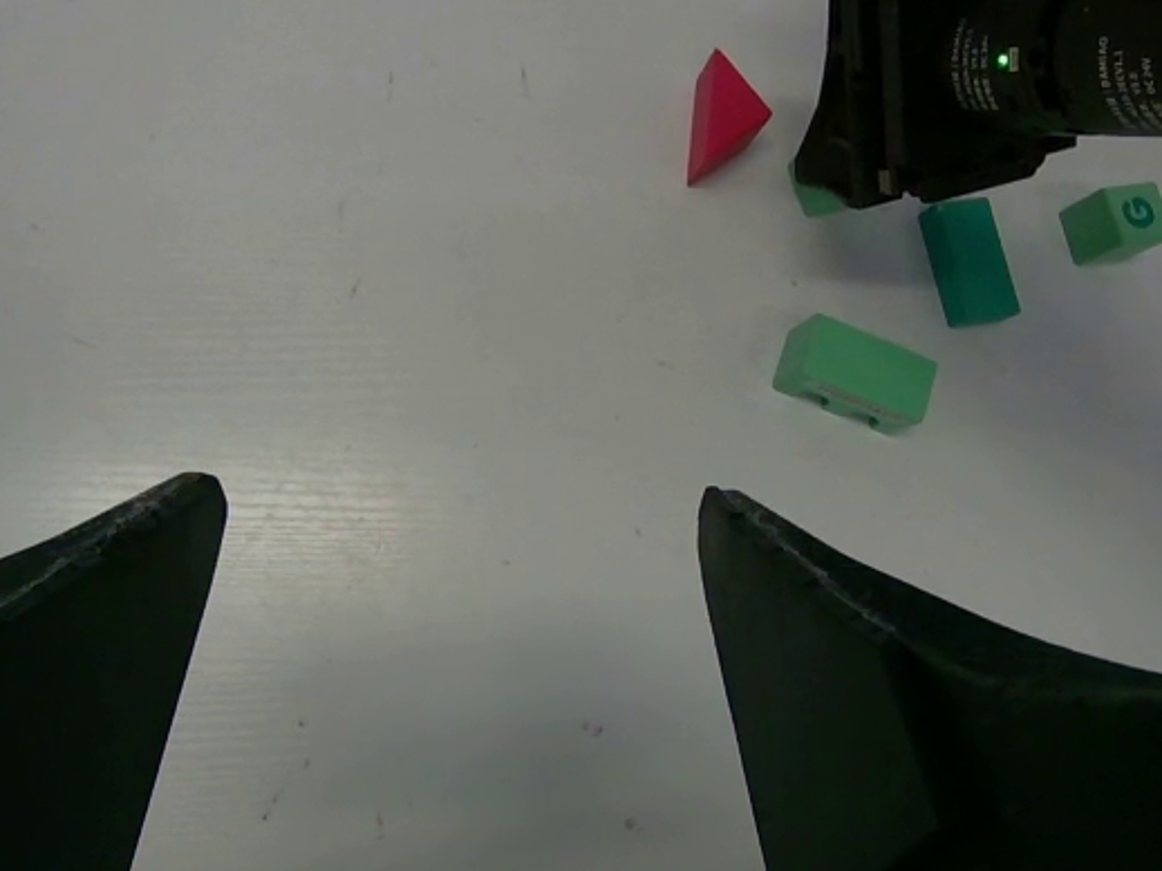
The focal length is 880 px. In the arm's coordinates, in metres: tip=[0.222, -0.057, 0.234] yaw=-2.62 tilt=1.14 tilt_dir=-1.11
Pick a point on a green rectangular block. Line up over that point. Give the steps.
Green rectangular block: at (856, 370)
Spot straight below the gripper: (404, 574)
Offset right in the picture ≈ 0.189 m
Offset up in the picture ≈ 0.086 m
Picture right, in the arm's axes = (cos(yaw), sin(yaw)) = (cos(-2.62), sin(-2.62)) = (-0.867, -0.498)
Picture up, in the arm's axes = (-sin(yaw), cos(yaw)) = (0.498, -0.867)
Move = offset right × picture right + offset up × picture up = 0.189 × (-0.867, -0.498) + 0.086 × (0.498, -0.867) = (-0.121, -0.169) m
New position = tip + move = (0.222, -0.057) + (-0.121, -0.169) = (0.101, -0.226) m
Length of the move = √((-0.121)² + (-0.169)²) = 0.208 m
Lined up before moving (within 0.02 m)? 0.208 ≥ 0.02, so no
